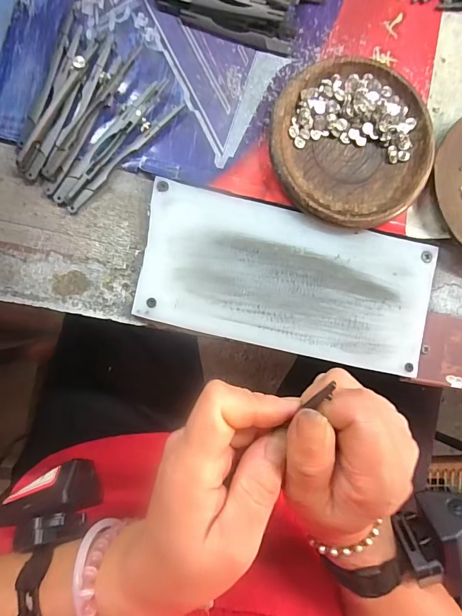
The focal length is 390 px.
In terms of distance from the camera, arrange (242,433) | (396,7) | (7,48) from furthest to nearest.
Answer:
(396,7) → (7,48) → (242,433)

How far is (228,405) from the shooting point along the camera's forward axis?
0.173 meters

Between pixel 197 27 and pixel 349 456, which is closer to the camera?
pixel 349 456

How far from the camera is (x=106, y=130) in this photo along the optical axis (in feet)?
0.842

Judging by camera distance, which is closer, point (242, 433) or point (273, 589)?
point (242, 433)

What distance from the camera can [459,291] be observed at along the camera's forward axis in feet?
0.933

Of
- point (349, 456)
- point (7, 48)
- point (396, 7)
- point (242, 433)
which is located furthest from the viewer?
point (396, 7)

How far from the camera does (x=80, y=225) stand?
0.255 meters

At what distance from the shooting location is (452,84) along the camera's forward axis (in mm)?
289

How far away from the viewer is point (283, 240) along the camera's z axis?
0.262 m

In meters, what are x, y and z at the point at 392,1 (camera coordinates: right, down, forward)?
(0.119, -0.226, 0.288)

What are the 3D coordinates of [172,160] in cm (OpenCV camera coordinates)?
(-4.0, -9.9, 26.2)

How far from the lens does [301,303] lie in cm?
26.2

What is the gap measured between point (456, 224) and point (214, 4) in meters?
0.222

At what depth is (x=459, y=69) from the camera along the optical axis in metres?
0.292

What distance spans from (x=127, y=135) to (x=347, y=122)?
0.488 ft

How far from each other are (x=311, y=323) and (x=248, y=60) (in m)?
0.189

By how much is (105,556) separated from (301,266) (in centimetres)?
21.0

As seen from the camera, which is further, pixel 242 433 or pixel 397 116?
pixel 397 116

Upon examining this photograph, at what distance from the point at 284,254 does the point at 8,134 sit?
19.5cm

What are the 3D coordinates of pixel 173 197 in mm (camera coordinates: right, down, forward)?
(-38, -73, 256)

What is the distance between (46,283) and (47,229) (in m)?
0.035

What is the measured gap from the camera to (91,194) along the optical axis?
255 mm
